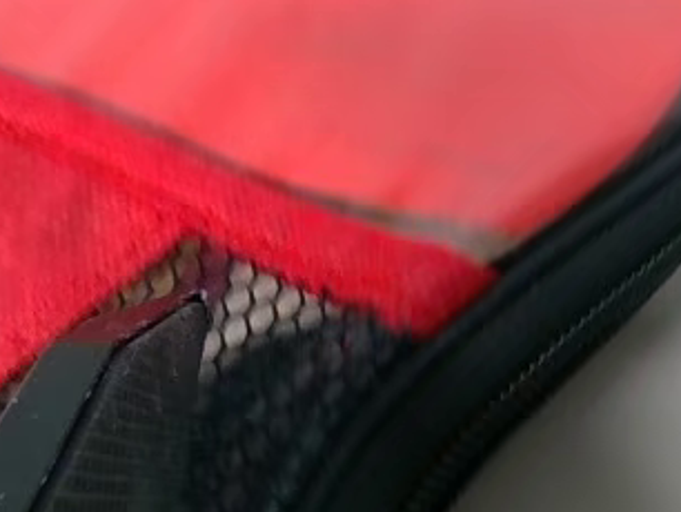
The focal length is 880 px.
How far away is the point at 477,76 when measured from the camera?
11.6 centimetres

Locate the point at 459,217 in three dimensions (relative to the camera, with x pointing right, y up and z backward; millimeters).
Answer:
(16, 5, -114)

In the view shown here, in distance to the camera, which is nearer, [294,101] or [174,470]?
[174,470]

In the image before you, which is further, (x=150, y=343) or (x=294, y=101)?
(x=294, y=101)

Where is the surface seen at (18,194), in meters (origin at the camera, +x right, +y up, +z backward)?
(-0.050, 0.010, -0.138)

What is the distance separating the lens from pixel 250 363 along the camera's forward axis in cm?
10.5

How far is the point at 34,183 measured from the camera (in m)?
0.138

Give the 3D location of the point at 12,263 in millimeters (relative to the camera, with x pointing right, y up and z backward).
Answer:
(-49, -1, -134)

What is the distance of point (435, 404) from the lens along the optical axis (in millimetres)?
102

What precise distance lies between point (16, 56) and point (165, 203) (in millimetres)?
52

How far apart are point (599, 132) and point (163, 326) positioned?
5.9 cm

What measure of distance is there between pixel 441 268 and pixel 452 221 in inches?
0.54

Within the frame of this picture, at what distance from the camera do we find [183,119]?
5.29 inches

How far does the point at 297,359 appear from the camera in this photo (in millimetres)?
103

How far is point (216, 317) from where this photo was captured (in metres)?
0.110

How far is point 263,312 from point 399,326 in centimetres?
1.8

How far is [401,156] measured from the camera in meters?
0.118

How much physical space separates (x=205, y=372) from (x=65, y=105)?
0.194ft

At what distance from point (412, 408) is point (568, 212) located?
3.3 centimetres

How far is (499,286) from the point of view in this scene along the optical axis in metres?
0.106
